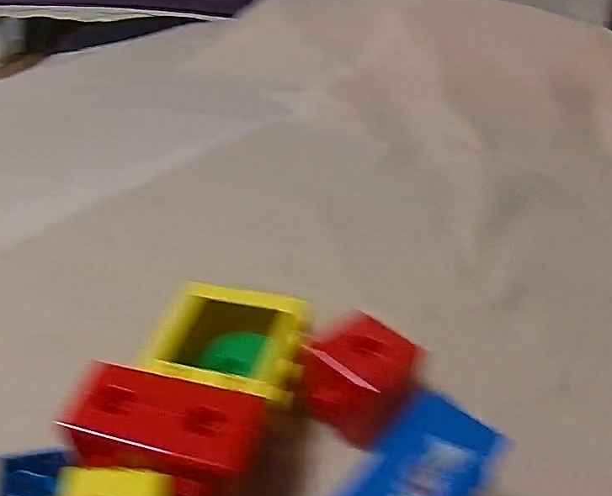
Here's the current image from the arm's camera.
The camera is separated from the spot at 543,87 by 0.587 m.
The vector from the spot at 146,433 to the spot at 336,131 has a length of 0.373 m.
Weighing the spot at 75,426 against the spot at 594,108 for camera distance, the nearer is the spot at 75,426.
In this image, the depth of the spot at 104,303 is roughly 0.352 m.
